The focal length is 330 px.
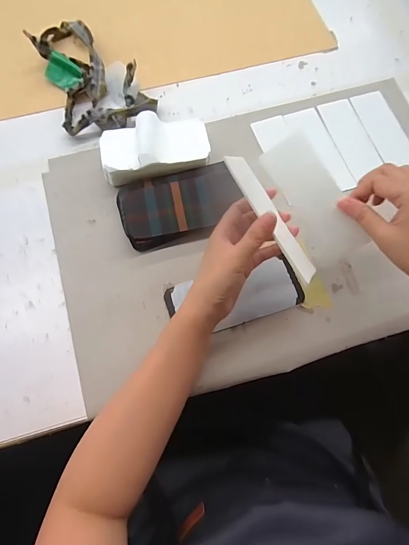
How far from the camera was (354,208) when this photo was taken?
1.149ft

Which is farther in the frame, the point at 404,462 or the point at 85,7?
the point at 404,462

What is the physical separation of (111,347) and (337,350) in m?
0.270

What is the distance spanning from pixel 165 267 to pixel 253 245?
5.73 inches

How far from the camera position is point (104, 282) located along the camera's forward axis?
425 millimetres

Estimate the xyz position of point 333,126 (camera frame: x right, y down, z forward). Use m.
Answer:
(0.194, -0.219, 0.504)

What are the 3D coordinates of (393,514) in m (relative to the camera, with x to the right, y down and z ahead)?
(0.383, 0.491, 0.701)

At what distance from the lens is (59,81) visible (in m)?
0.516

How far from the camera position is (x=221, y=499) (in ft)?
1.384

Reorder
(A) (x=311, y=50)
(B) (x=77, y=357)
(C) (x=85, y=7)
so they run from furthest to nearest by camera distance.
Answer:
(C) (x=85, y=7), (A) (x=311, y=50), (B) (x=77, y=357)

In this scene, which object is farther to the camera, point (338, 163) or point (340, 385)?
point (340, 385)

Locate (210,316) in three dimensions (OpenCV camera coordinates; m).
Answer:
(0.006, 0.046, 0.344)

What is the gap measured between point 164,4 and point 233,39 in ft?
0.516

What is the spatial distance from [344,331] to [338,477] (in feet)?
0.666

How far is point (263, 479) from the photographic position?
1.407 ft

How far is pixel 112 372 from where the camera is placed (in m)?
0.390

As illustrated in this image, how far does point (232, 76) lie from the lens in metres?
0.540

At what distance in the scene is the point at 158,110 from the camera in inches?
20.01

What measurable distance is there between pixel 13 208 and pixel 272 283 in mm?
369

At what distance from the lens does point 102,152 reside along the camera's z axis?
0.450 metres

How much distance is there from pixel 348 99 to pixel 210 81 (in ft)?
0.717

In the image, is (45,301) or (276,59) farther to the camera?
(276,59)

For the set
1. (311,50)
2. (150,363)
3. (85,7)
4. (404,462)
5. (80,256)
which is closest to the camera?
(150,363)
